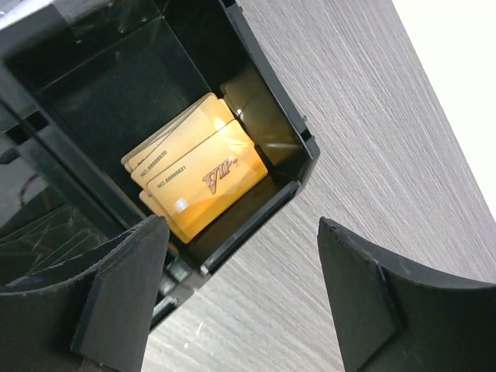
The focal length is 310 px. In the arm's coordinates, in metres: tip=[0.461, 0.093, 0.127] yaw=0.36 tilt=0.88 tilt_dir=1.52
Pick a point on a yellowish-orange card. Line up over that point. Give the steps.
Yellowish-orange card: pixel (214, 174)
Spot straight below the gripper: (190, 202)
Gap right in the picture ≈ 0.019 m
Gap up in the picture ≈ 0.020 m
Picture right, in the arm's axes = (cos(yaw), sin(yaw)) = (cos(0.36), sin(0.36)) = (0.936, 0.352)
Picture up, in the arm's axes = (-sin(yaw), cos(yaw)) = (-0.352, 0.936)
Move = gap right · picture right + gap up · picture up = 0.019 · (0.936, 0.352) + 0.020 · (-0.352, 0.936) = (0.011, 0.025) m
New position = tip + move = (0.461, 0.093) + (0.011, 0.025) = (0.472, 0.118) m
Distance to move = √(0.011² + 0.025²) = 0.027 m
Already lined up (within 0.02 m)? 0.027 ≥ 0.02, so no
